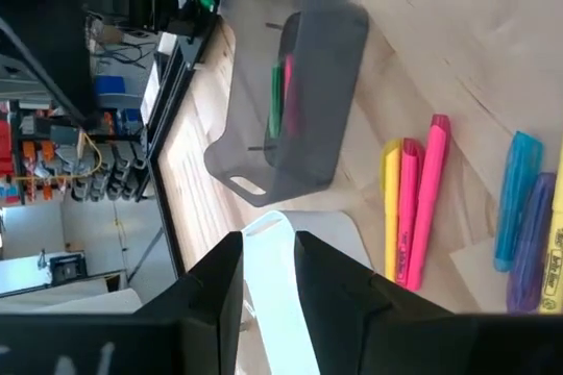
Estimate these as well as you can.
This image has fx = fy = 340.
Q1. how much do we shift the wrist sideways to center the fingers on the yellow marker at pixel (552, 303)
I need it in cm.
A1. Right: 17.0 cm.

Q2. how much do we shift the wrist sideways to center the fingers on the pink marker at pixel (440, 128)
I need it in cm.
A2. Right: 12.8 cm.

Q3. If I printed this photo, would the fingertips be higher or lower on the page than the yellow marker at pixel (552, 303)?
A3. Higher.

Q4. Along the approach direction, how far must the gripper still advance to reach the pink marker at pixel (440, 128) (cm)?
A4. About 13.6 cm.

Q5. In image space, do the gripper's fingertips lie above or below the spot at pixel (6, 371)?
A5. Above.

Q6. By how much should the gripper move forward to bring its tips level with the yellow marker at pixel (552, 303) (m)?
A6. About 0.064 m.

